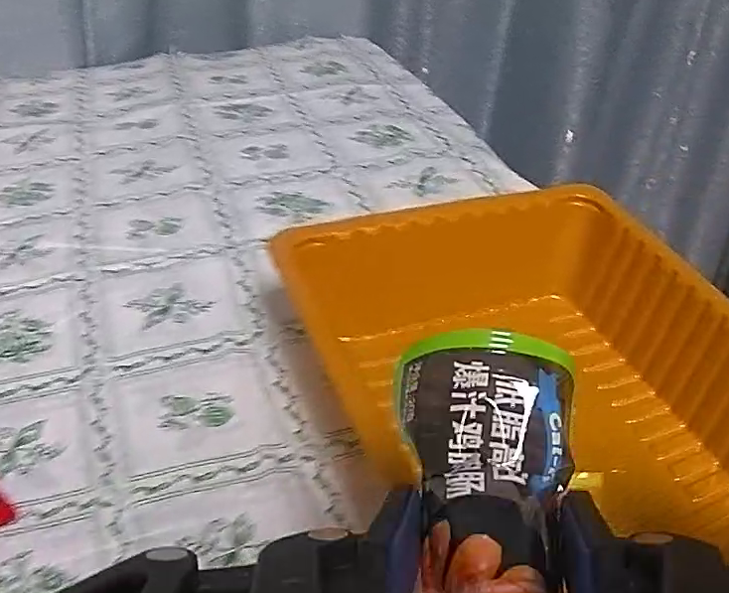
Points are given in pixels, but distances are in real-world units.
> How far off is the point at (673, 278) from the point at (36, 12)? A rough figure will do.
0.69 m
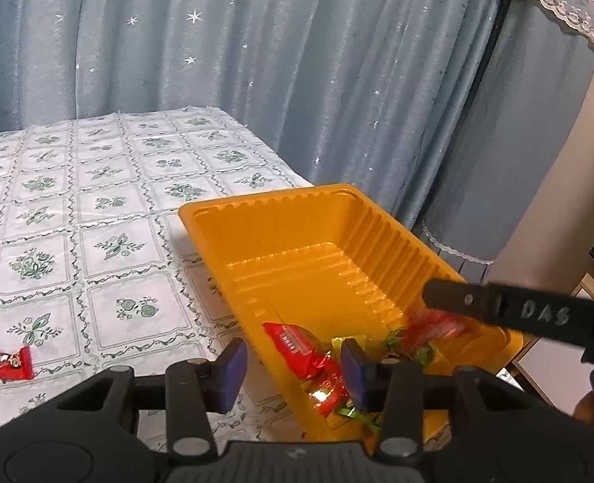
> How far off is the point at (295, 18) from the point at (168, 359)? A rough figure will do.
0.87 m
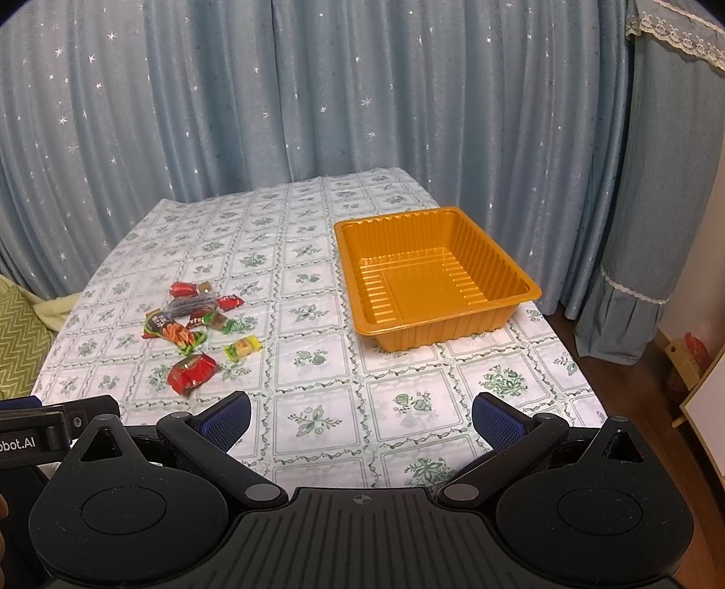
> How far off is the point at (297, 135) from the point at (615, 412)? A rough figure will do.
1.54 m
